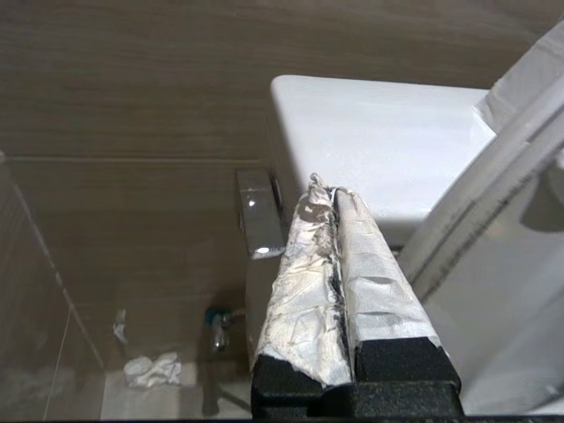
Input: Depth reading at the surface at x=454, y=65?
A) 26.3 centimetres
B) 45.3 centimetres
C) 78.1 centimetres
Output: B) 45.3 centimetres
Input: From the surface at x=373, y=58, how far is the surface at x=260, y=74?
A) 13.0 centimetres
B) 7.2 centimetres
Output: A) 13.0 centimetres
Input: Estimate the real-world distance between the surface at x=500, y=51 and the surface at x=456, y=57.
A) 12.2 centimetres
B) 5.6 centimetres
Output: B) 5.6 centimetres
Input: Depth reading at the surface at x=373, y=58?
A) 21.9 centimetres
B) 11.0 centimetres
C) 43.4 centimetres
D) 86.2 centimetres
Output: C) 43.4 centimetres
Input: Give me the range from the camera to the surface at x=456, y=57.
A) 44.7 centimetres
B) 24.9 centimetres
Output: A) 44.7 centimetres
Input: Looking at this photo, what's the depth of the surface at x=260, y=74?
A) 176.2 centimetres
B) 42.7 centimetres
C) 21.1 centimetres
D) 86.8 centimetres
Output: B) 42.7 centimetres
